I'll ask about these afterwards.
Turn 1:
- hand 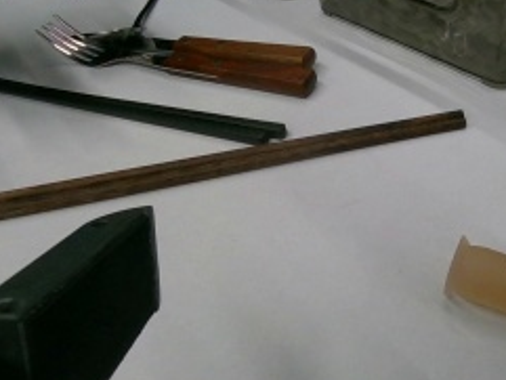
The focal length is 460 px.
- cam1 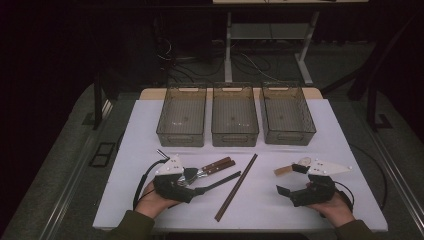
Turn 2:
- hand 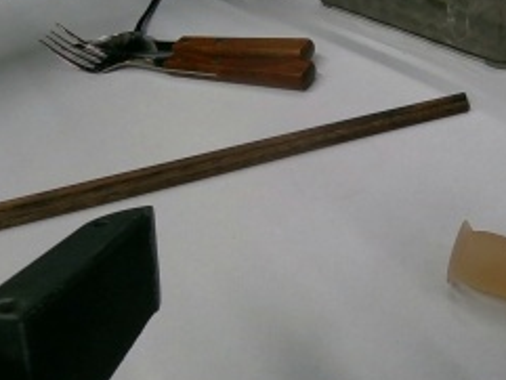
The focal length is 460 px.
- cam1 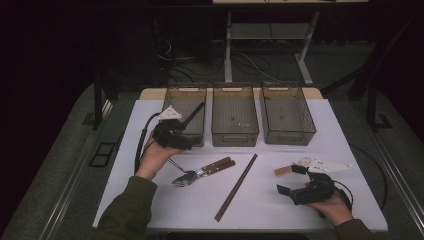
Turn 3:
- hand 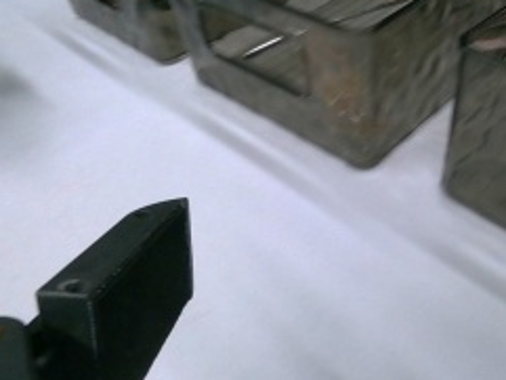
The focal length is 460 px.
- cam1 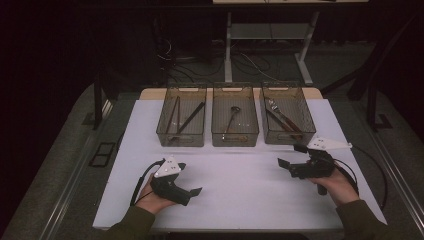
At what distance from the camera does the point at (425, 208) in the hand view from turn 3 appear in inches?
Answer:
I'd estimate 7.9 inches.
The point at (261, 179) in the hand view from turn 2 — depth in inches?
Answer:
Around 8.0 inches.
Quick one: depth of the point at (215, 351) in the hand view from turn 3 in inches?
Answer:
Close to 7.0 inches.
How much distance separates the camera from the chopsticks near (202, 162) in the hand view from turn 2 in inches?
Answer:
Close to 8.6 inches.
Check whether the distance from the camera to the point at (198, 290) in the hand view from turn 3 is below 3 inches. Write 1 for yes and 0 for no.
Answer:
0
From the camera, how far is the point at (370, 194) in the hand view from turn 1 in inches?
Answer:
It's about 7.4 inches away.
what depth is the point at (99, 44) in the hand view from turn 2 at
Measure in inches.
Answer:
It's 12.9 inches away.
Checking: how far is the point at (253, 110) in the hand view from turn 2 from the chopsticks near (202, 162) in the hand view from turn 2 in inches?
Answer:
It's about 1.7 inches.
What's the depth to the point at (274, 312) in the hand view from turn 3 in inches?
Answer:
About 7.2 inches.
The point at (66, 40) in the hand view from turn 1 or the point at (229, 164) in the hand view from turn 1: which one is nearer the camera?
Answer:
That would be the point at (229, 164) in the hand view from turn 1.
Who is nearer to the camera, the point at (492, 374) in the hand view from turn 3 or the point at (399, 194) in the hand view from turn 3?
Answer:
The point at (492, 374) in the hand view from turn 3.
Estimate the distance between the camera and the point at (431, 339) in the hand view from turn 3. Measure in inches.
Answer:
It's roughly 6.3 inches from the lens.
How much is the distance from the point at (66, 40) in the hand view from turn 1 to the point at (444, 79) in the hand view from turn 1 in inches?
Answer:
About 10.1 inches.
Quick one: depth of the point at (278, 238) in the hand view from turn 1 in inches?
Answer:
7.2 inches.
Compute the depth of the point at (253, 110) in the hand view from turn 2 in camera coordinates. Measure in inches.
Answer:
The depth is 9.5 inches.
